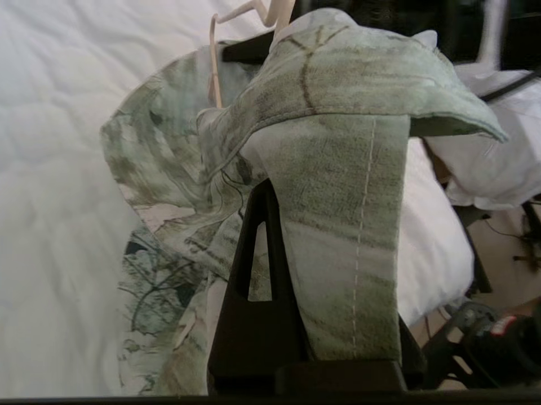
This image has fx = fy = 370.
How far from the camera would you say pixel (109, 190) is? 40.5 centimetres
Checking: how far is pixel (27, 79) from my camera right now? 39.2 centimetres
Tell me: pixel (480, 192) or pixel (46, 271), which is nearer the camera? pixel (46, 271)
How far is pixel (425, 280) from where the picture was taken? 57.9 centimetres
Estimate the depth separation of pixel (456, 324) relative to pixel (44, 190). 20.9 centimetres
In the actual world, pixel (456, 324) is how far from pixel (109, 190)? 55.4 centimetres
